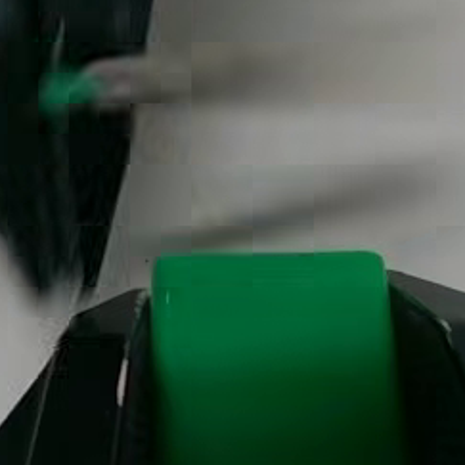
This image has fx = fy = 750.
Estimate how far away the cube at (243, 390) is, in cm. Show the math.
Actual size ≈ 2.5 cm
Edges: (158, 393), (396, 387)
Apparent size = √((396 − 158)² + (393 − 387)²) = 238 px
Distance from the camera = focal length × actual size / apparent size = 750 × 2.5 / 238 = 7.9 cm
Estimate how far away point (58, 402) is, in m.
0.068
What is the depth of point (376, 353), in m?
0.080
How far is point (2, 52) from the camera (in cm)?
7.6
